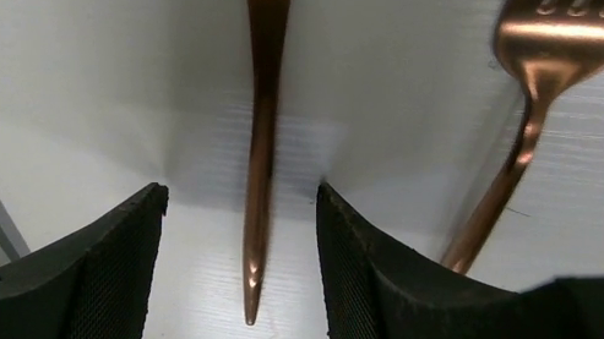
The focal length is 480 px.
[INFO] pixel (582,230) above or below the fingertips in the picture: below
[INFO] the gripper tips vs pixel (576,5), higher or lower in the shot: lower
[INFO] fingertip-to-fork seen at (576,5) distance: 0.099m
